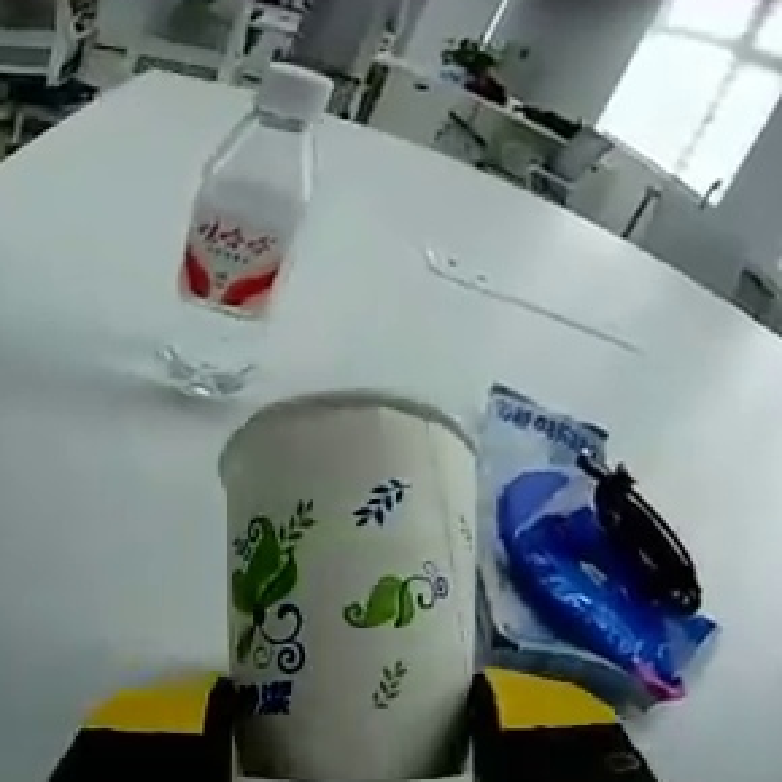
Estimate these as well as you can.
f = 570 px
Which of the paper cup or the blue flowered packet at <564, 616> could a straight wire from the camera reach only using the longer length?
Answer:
The blue flowered packet.
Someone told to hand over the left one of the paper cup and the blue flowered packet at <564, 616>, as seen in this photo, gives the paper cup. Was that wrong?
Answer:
No.
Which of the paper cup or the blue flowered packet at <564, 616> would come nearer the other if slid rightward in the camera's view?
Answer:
The paper cup.
